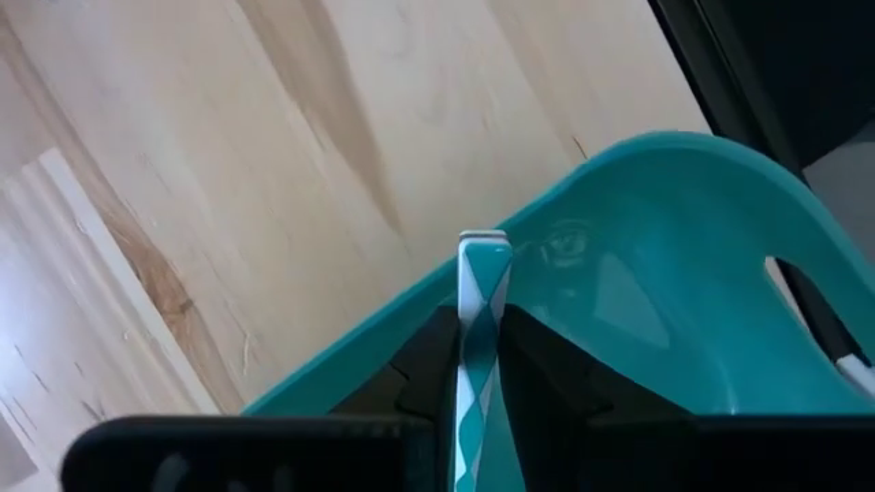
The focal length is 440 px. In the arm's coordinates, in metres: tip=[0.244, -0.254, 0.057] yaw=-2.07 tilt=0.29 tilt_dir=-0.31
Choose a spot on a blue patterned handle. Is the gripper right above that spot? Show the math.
Blue patterned handle: at (484, 246)
Where the gripper would land: (481, 327)
Offset right in the image ≈ 0.000 m
Offset up in the image ≈ 0.021 m
Image right, in the arm's axes = (cos(yaw), sin(yaw)) = (cos(-2.07), sin(-2.07)) = (-0.479, -0.878)
Image up, in the arm's axes = (-sin(yaw), cos(yaw)) = (0.878, -0.479)
Move = offset right · image right + offset up · image up = 0.000 · (-0.479, -0.878) + 0.021 · (0.878, -0.479) = (0.018, -0.010) m
Target = tip + move = (0.244, -0.254) + (0.018, -0.010) = (0.262, -0.264) m
Distance to move = √(0.018² + (-0.010)²) = 0.021 m
Lined up (within 0.02 m)? 0.021 ≥ 0.02, so no
